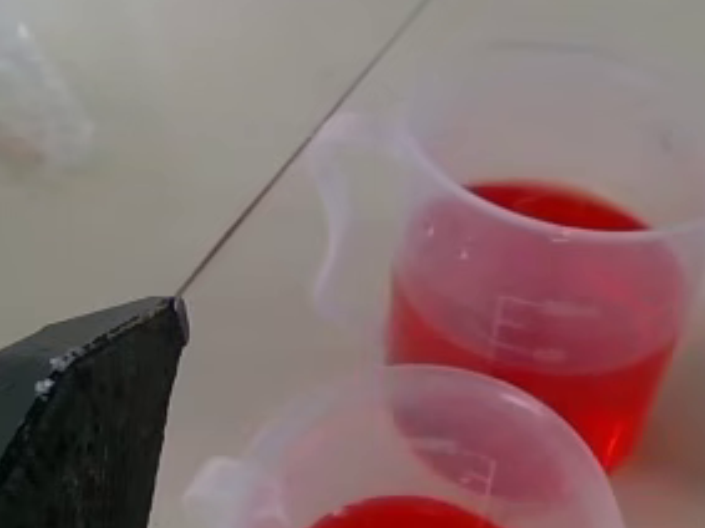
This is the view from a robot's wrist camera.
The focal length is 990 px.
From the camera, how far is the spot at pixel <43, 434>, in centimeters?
about 7.1 centimeters
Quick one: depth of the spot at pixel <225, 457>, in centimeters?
about 30.4 centimeters
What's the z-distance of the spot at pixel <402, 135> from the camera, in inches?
about 10.3 inches
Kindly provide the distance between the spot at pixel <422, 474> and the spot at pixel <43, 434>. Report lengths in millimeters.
about 169 millimeters
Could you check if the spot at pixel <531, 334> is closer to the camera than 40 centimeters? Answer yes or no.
yes
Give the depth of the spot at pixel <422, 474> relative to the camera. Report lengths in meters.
about 0.231 meters
